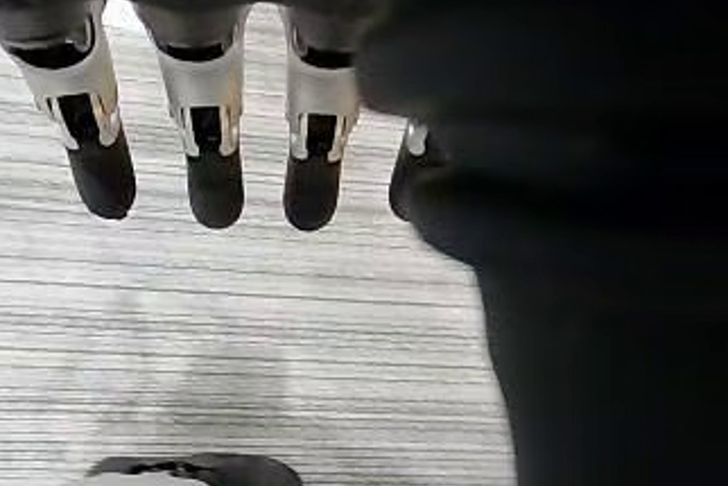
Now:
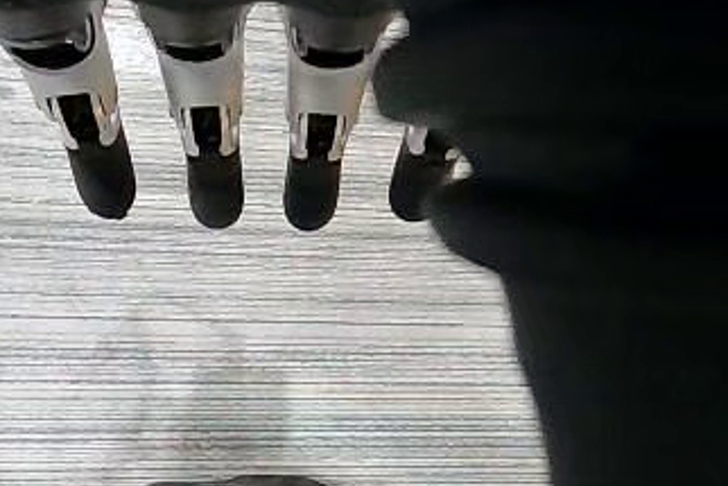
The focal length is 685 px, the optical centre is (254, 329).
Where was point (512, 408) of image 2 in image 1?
[479, 392]
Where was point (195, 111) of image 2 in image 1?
on the gripper
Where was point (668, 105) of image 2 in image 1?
on the gripper
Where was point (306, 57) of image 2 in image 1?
on the gripper
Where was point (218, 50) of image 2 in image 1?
on the gripper
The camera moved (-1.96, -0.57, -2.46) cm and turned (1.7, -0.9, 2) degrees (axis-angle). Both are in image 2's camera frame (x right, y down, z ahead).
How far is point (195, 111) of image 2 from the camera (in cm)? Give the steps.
Same point in image 1: it moves with the camera, so can't triangulate
Depth by eye ≈ 16.1 cm
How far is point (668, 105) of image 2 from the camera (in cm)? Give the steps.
Same point in image 1: it moves with the camera, so can't triangulate
Depth by eye ≈ 4.6 cm
